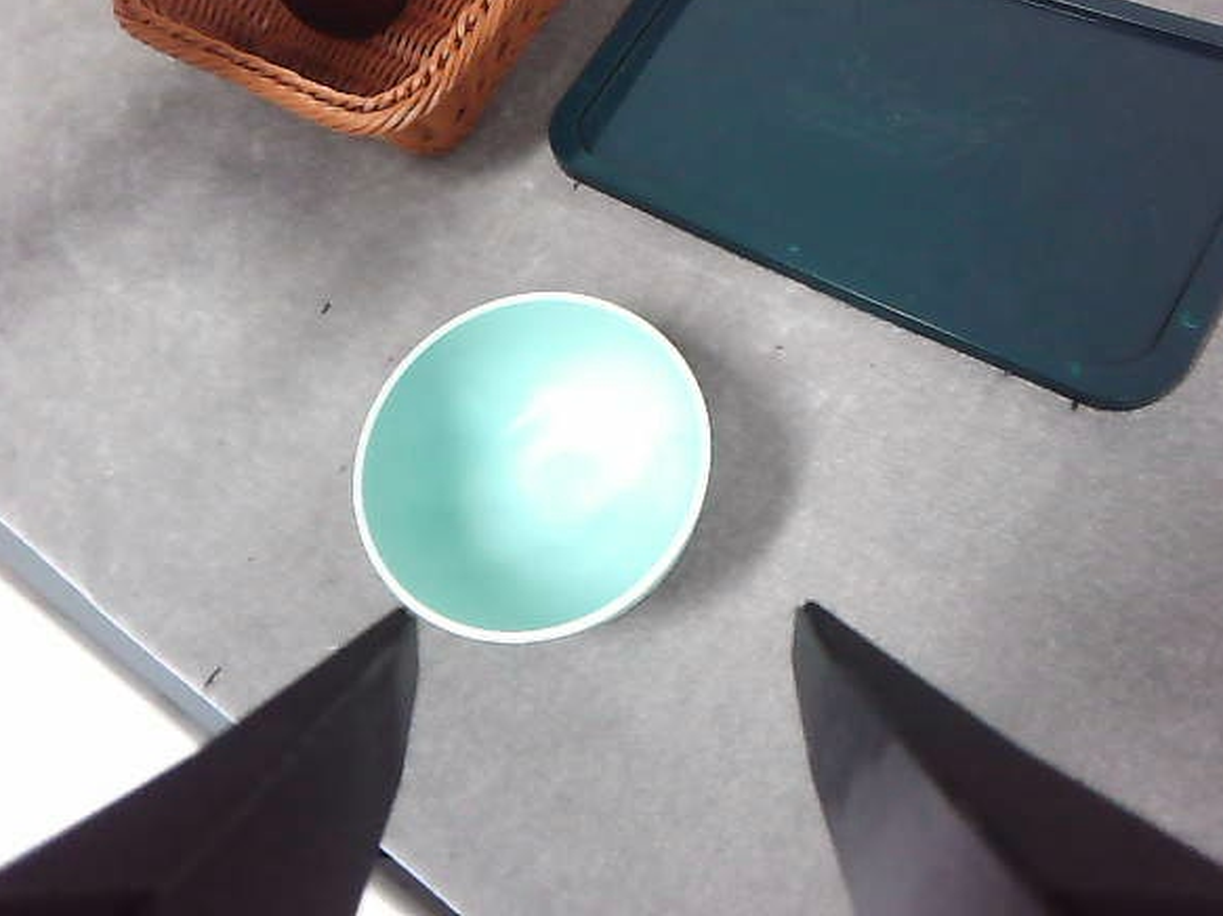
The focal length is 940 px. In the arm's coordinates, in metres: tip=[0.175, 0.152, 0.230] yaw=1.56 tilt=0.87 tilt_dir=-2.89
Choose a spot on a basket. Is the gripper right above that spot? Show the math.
Basket: pixel (364, 38)
Where the gripper would land: (781, 782)
Offset right in the picture ≈ -0.172 m
Offset up in the picture ≈ 0.335 m
Picture right, in the arm's axes = (cos(yaw), sin(yaw)) = (cos(1.56), sin(1.56)) = (0.011, 1.000)
Picture up, in the arm's axes = (-sin(yaw), cos(yaw)) = (-1.000, 0.011)
Move = offset right × picture right + offset up × picture up = -0.172 × (0.011, 1.000) + 0.335 × (-1.000, 0.011) = (-0.337, -0.168) m
Target = tip + move = (0.175, 0.152) + (-0.337, -0.168) = (-0.162, -0.016) m
Distance to move = √((-0.337)² + (-0.168)²) = 0.377 m
Lined up (within 0.02 m)? 0.377 ≥ 0.02, so no
